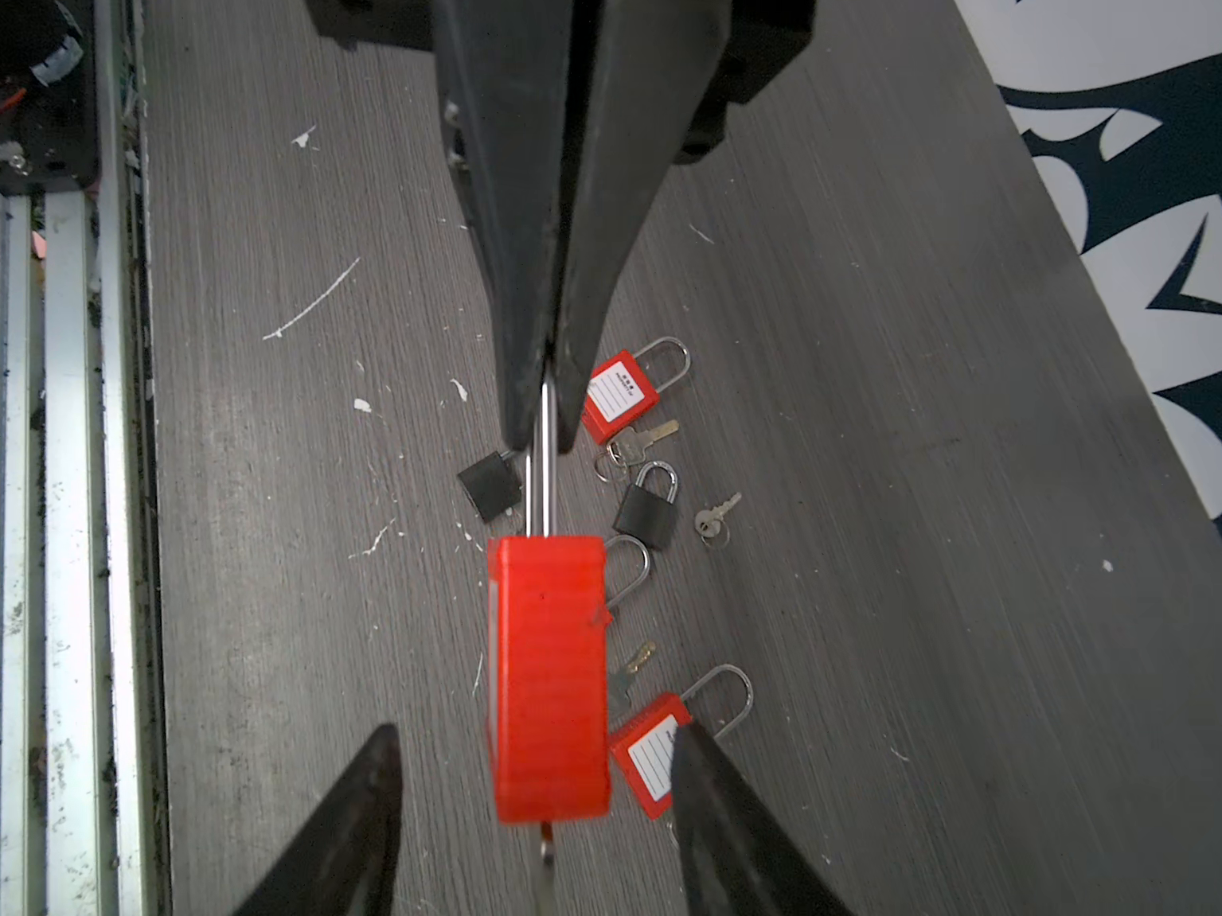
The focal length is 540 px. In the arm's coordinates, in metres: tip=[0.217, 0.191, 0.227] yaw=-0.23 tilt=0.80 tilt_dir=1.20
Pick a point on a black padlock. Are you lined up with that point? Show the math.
Black padlock: pixel (649, 516)
Where the gripper would land if it went straight down: (536, 748)
Gap right in the image ≈ 0.099 m
Gap up in the image ≈ 0.081 m
Image right, in the arm's axes = (cos(yaw), sin(yaw)) = (cos(-0.23), sin(-0.23)) = (0.974, -0.228)
Image up, in the arm's axes = (-sin(yaw), cos(yaw)) = (0.228, 0.974)
Move = gap right × image right + gap up × image up = 0.099 × (0.974, -0.228) + 0.081 × (0.228, 0.974) = (0.115, 0.056) m
New position = tip + move = (0.217, 0.191) + (0.115, 0.056) = (0.332, 0.247) m
Distance to move = √(0.115² + 0.056²) = 0.128 m
Lined up (within 0.02 m)? 0.128 ≥ 0.02, so no
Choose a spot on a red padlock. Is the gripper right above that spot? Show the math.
Red padlock: pixel (622, 396)
Where the gripper would land if it went straight down: (536, 748)
Gap right in the image ≈ 0.082 m
Gap up in the image ≈ 0.150 m
Image right, in the arm's axes = (cos(yaw), sin(yaw)) = (cos(-0.23), sin(-0.23)) = (0.974, -0.228)
Image up, in the arm's axes = (-sin(yaw), cos(yaw)) = (0.228, 0.974)
Move = gap right × image right + gap up × image up = 0.082 × (0.974, -0.228) + 0.150 × (0.228, 0.974) = (0.114, 0.127) m
New position = tip + move = (0.217, 0.191) + (0.114, 0.127) = (0.331, 0.318) m
Distance to move = √(0.114² + 0.127²) = 0.171 m
Lined up (within 0.02 m)? 0.171 ≥ 0.02, so no
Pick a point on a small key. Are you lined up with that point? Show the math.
Small key: pixel (707, 520)
Where the gripper would land if it went straight down: (536, 748)
Gap right in the image ≈ 0.140 m
Gap up in the image ≈ 0.081 m
Image right, in the arm's axes = (cos(yaw), sin(yaw)) = (cos(-0.23), sin(-0.23)) = (0.974, -0.228)
Image up, in the arm's axes = (-sin(yaw), cos(yaw)) = (0.228, 0.974)
Move = gap right × image right + gap up × image up = 0.140 × (0.974, -0.228) + 0.081 × (0.228, 0.974) = (0.155, 0.047) m
New position = tip + move = (0.217, 0.191) + (0.155, 0.047) = (0.372, 0.238) m
Distance to move = √(0.155² + 0.047²) = 0.162 m
Lined up (within 0.02 m)? 0.162 ≥ 0.02, so no
